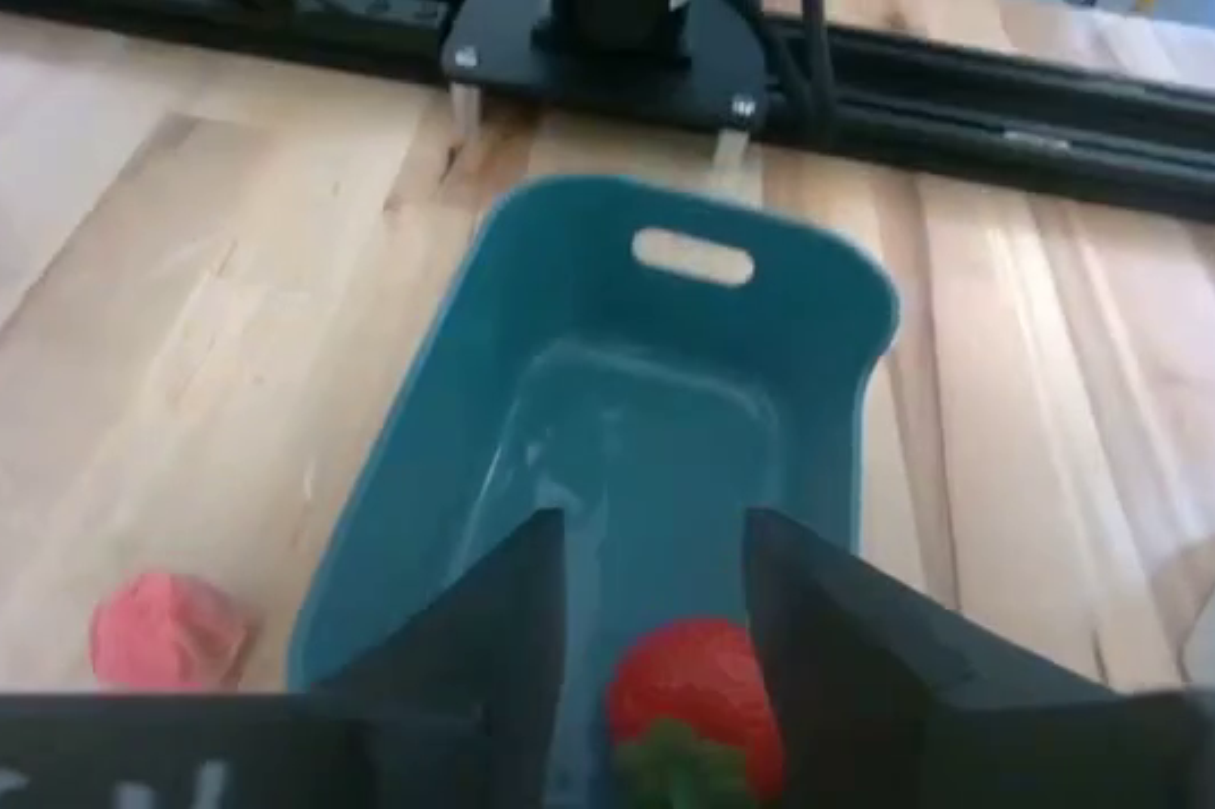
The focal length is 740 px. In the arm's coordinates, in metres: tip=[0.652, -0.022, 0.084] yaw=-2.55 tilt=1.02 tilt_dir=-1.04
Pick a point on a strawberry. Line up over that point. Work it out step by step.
Strawberry: pixel (687, 708)
Where the gripper would land: (617, 660)
Gap right in the image ≈ 0.012 m
Gap up in the image ≈ -0.011 m
Image right, in the arm's axes = (cos(yaw), sin(yaw)) = (cos(-2.55), sin(-2.55)) = (-0.830, -0.558)
Image up, in the arm's axes = (-sin(yaw), cos(yaw)) = (0.558, -0.830)
Move = gap right × image right + gap up × image up = 0.012 × (-0.830, -0.558) + (-0.011) × (0.558, -0.830) = (-0.016, 0.002) m
Goal = tip + move = (0.652, -0.022) + (-0.016, 0.002) = (0.636, -0.020) m
Distance to move = √((-0.016)² + 0.002²) = 0.016 m
Lined up before the move (within 0.02 m)? 0.016 < 0.02, so yes
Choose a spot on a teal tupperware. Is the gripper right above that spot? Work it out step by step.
Teal tupperware: pixel (633, 393)
Where the gripper would land: (617, 660)
Gap right in the image ≈ 0.009 m
Gap up in the image ≈ 0.088 m
Image right, in the arm's axes = (cos(yaw), sin(yaw)) = (cos(-2.55), sin(-2.55)) = (-0.830, -0.558)
Image up, in the arm's axes = (-sin(yaw), cos(yaw)) = (0.558, -0.830)
Move = gap right × image right + gap up × image up = 0.009 × (-0.830, -0.558) + 0.088 × (0.558, -0.830) = (0.042, -0.078) m
Goal = tip + move = (0.652, -0.022) + (0.042, -0.078) = (0.694, -0.100) m
Distance to move = √(0.042² + (-0.078)²) = 0.089 m
Lined up (within 0.02 m)? 0.089 ≥ 0.02, so no
